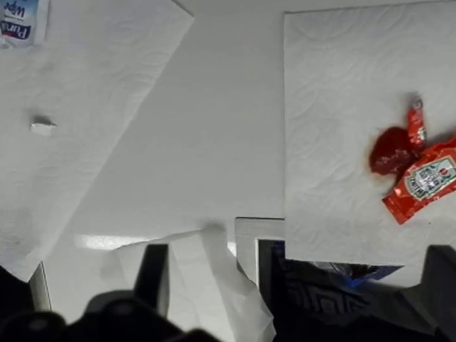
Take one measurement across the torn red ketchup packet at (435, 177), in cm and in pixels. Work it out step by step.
Actual size ~ 3.4 cm
Edge pixels: (421, 153), (445, 194)
Apparent size = sqrt((445 - 421)**2 + (194 - 153)**2) = 48 px
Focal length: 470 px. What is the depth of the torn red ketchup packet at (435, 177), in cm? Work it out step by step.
Distance = focal length * actual size / apparent size = 470 * 3.4 / 48 = 33.3 cm
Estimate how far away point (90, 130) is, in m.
0.38
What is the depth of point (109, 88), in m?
0.36
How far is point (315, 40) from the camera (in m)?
0.31
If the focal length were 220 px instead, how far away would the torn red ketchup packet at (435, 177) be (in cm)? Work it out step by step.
Distance = focal length * actual size / apparent size = 220 * 3.4 / 48 = 15.6 cm
